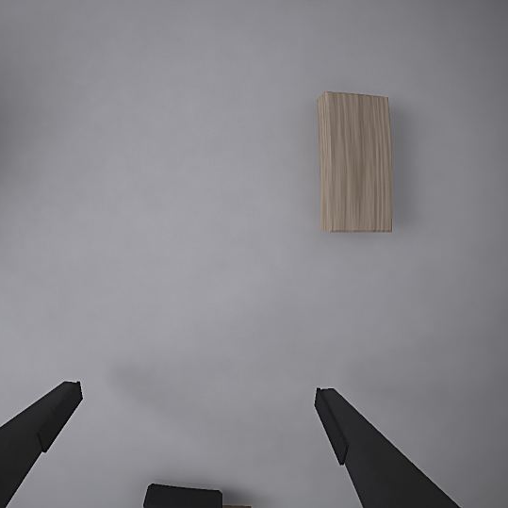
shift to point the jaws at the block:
Right: 59 mm / up: 94 mm.
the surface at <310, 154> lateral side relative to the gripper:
Right.
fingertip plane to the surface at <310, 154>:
12 mm.
